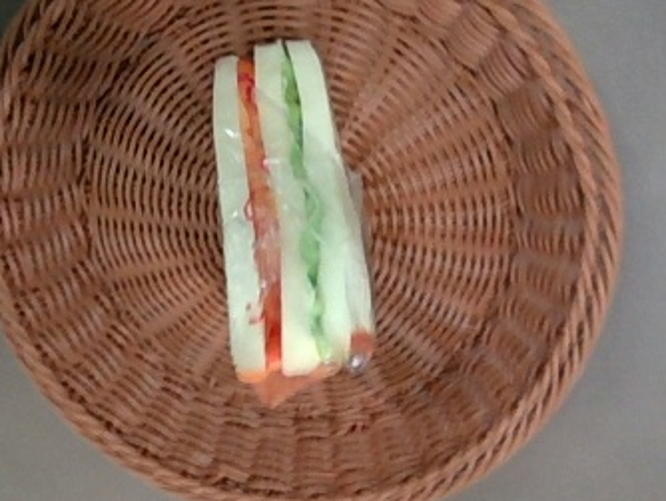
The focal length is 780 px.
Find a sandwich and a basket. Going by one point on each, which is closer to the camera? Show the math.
Sandwich: at (290, 220), depth ~ 29.6 cm
Basket: at (78, 190), depth ~ 39.1 cm
Comparison: 29.6 < 39.1
Answer: sandwich
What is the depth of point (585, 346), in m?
0.336
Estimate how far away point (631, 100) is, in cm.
35.3
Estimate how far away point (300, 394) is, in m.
0.408
